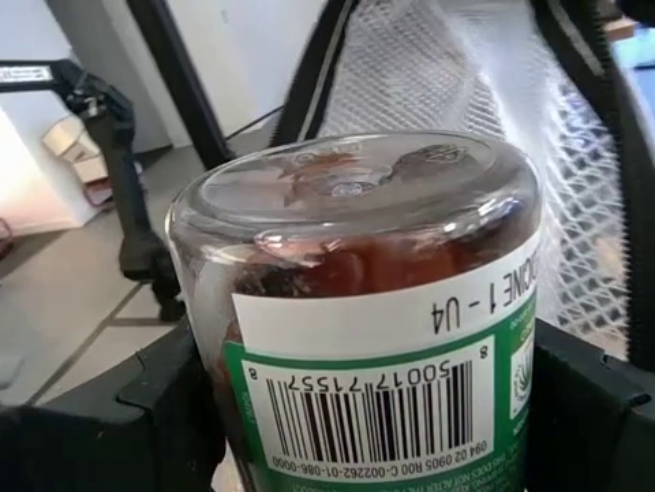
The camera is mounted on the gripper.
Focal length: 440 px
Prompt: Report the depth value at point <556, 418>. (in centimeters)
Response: 7.4

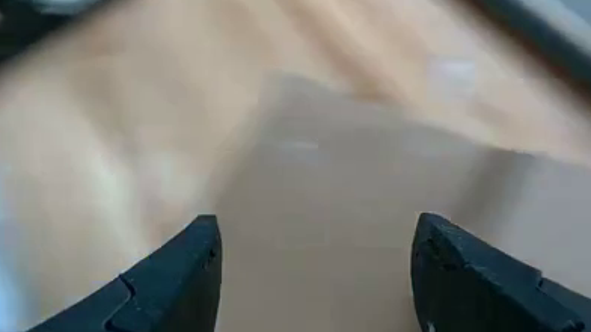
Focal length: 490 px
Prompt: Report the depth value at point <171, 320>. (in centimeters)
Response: 6.6

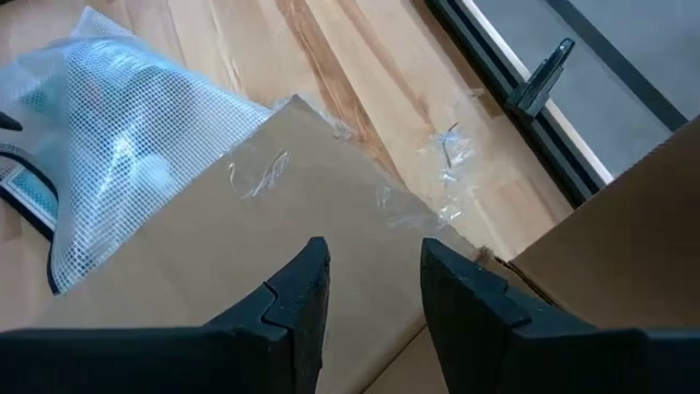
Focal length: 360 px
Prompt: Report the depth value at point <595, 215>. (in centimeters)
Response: 10.4

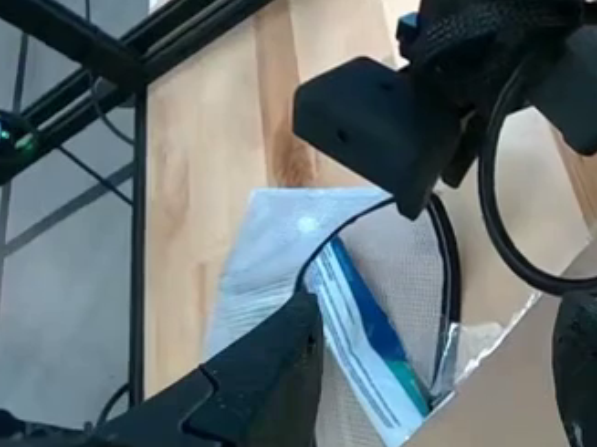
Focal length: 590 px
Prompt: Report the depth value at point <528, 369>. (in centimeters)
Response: 21.0

